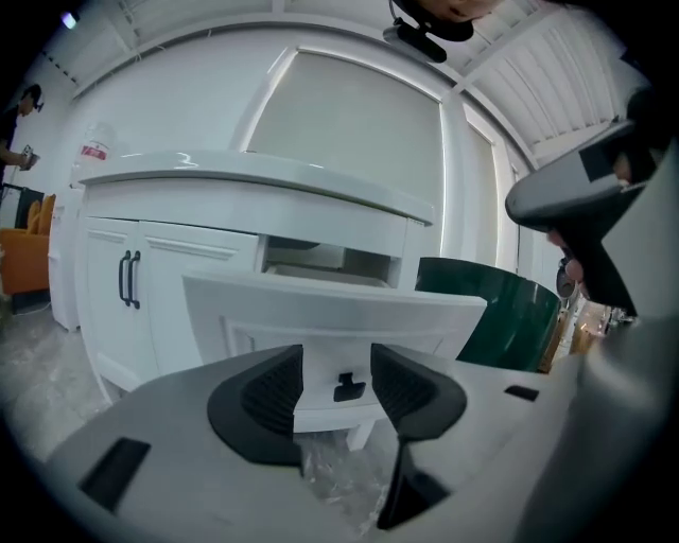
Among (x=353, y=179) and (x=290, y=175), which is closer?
(x=290, y=175)

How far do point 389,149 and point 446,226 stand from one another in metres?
0.745

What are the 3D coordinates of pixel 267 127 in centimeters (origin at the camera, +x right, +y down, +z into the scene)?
(-46.8, -92.8, 78.8)

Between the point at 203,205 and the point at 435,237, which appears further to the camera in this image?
the point at 435,237

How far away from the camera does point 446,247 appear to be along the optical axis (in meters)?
1.127

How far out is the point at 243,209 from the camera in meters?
0.250

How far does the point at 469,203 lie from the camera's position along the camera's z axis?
101.0 centimetres

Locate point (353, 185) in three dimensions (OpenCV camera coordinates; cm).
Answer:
(2.7, -16.3, 28.6)

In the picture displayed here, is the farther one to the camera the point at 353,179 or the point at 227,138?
the point at 227,138

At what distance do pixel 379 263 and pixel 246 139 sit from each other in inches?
43.29

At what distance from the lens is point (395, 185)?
1.024 meters

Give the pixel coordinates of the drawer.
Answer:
(245, 318)

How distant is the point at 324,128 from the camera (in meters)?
0.872

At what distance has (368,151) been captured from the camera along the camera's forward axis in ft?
3.138

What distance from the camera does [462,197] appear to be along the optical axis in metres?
1.006

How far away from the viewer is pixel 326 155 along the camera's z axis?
2.941 feet

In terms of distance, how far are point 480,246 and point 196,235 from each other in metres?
1.984

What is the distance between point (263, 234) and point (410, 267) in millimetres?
307
